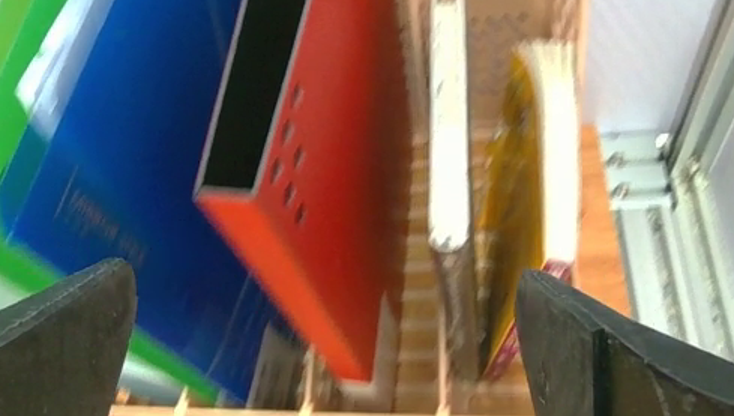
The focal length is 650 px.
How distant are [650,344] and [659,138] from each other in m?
0.511

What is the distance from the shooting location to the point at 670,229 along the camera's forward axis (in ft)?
1.710

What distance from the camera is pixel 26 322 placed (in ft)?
0.332

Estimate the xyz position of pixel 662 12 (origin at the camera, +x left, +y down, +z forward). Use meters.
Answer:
(-0.201, -0.133, 0.440)

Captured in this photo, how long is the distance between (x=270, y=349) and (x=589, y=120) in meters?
0.331

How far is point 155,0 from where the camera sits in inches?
10.48

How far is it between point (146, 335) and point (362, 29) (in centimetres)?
17.1

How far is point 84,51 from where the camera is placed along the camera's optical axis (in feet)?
0.741

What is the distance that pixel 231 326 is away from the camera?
1.139 ft

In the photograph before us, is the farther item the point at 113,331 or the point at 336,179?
the point at 336,179

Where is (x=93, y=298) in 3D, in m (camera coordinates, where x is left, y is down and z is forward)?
(0.053, 0.017, 0.123)

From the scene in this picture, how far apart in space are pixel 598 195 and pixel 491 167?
0.097 metres

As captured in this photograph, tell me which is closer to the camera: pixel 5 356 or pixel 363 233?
pixel 5 356

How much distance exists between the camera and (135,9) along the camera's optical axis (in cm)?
25.4

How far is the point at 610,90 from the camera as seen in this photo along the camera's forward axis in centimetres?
51.4

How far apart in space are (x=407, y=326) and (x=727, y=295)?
9.67 inches

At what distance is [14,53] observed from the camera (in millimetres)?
229

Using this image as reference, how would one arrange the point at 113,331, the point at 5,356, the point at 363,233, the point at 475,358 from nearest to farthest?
the point at 5,356, the point at 113,331, the point at 363,233, the point at 475,358

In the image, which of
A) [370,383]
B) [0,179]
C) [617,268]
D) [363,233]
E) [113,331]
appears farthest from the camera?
[617,268]

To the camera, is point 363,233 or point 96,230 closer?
point 96,230

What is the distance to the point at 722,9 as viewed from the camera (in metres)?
0.421

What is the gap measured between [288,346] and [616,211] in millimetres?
288

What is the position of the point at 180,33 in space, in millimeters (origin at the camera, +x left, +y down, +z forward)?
(84, -78, 285)
